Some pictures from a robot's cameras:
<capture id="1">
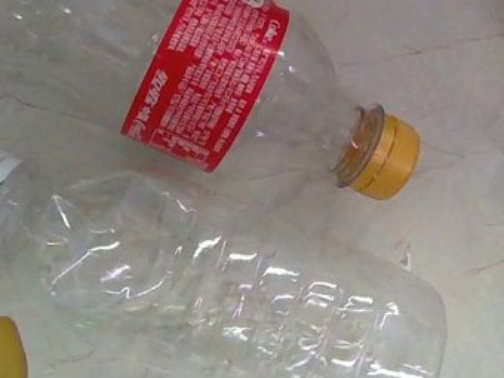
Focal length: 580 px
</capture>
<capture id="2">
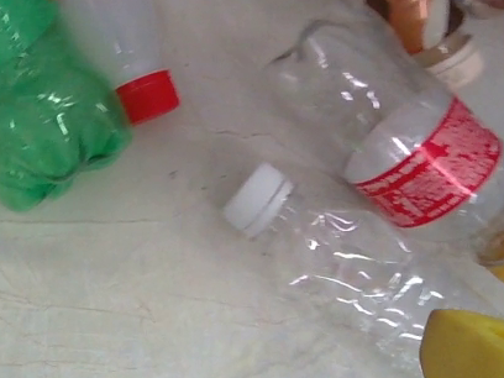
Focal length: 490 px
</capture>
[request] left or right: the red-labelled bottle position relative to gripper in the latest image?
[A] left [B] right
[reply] [B] right
